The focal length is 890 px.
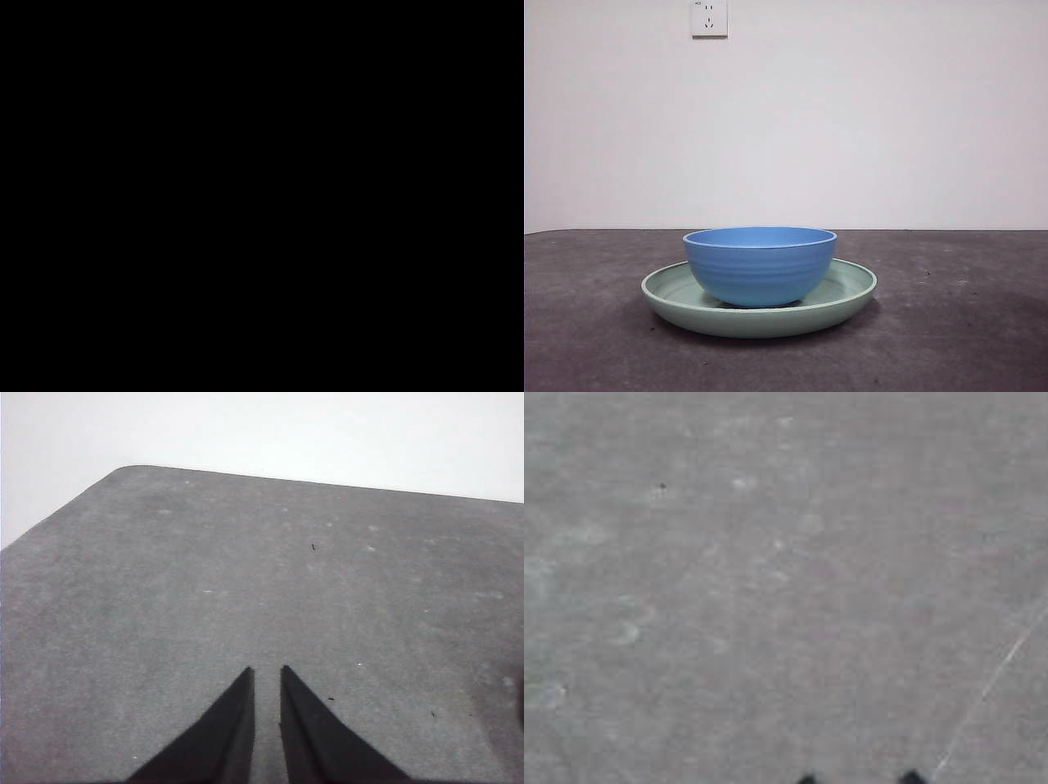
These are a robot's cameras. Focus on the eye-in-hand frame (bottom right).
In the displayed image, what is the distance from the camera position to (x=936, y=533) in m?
0.434

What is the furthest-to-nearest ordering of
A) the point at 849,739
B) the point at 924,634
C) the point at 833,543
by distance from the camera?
the point at 833,543 > the point at 924,634 > the point at 849,739

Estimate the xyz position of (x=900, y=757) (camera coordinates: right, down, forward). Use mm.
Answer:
(39, 58, 302)

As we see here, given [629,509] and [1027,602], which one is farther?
[629,509]

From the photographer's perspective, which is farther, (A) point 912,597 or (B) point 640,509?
(B) point 640,509

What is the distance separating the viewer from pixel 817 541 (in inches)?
16.60

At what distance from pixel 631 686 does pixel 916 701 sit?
10.4 centimetres

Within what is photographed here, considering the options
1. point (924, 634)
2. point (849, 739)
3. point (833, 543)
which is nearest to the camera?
point (849, 739)

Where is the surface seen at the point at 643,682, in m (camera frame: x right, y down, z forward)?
(-0.052, 0.034, 0.331)

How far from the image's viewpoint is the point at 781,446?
0.509 metres

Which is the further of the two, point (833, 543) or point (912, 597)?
point (833, 543)

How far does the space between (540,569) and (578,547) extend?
0.022m

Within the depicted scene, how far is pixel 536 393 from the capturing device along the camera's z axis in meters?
0.555

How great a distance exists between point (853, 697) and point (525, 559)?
16.3 centimetres

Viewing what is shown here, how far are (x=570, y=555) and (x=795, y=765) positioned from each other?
161mm

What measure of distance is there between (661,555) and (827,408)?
0.203 meters

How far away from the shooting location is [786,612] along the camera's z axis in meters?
0.371

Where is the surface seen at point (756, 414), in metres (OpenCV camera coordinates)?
(-0.018, -0.106, 0.547)

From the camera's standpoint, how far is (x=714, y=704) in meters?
0.323

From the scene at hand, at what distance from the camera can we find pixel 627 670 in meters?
0.336

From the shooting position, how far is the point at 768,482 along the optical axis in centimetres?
47.1

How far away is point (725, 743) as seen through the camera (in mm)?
305

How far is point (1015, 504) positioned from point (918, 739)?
0.196 m
